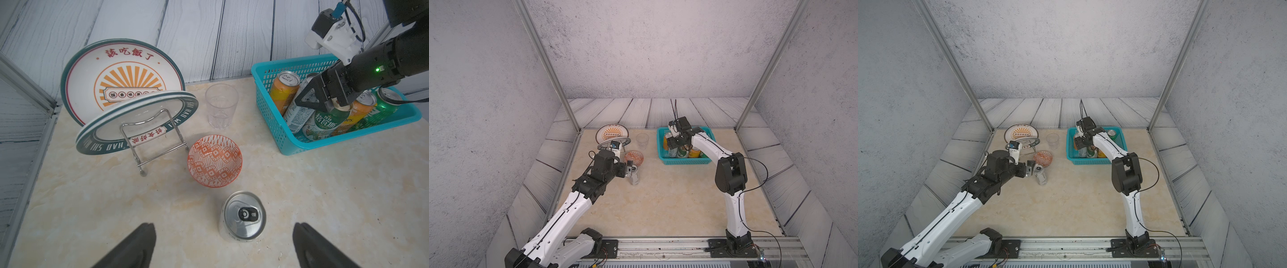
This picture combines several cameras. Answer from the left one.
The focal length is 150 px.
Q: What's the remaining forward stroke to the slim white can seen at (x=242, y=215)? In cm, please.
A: 6.3
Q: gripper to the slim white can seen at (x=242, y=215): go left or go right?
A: right
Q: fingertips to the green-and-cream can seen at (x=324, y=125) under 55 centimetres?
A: Yes
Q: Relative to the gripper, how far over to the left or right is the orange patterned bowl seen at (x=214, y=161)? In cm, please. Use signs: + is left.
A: 1.1
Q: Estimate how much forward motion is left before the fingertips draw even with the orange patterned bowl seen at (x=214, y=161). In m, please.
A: 0.238
